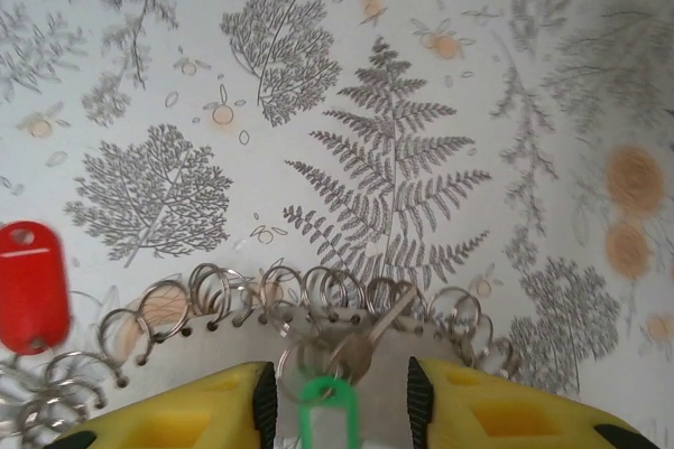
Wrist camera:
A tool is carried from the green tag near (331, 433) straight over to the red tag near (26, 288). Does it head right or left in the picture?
left
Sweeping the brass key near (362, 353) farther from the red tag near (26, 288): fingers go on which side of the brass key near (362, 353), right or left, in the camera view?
left
